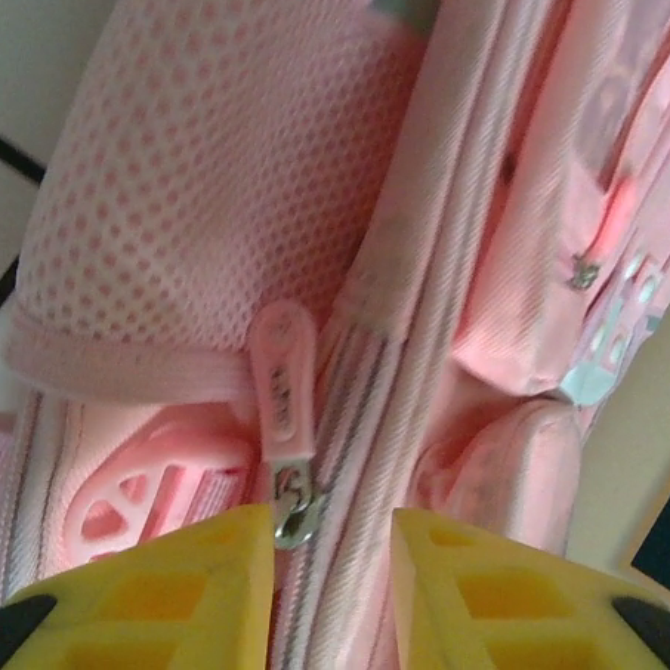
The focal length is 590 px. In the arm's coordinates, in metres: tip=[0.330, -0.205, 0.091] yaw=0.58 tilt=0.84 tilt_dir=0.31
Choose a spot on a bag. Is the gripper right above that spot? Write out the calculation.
Bag: pixel (300, 151)
Spot straight below the gripper: (196, 421)
Error right in the image ≈ 0.034 m
Error up in the image ≈ 0.043 m
Image right, in the arm's axes = (cos(yaw), sin(yaw)) = (cos(0.58), sin(0.58)) = (0.836, 0.548)
Image up, in the arm's axes = (-sin(yaw), cos(yaw)) = (-0.548, 0.836)
Move = error right × image right + error up × image up = 0.034 × (0.836, 0.548) + 0.043 × (-0.548, 0.836) = (0.005, 0.055) m
Goal = tip + move = (0.330, -0.205) + (0.005, 0.055) = (0.335, -0.150) m
Distance to move = √(0.005² + 0.055²) = 0.055 m
Lined up (within 0.02 m)? 0.055 ≥ 0.02, so no
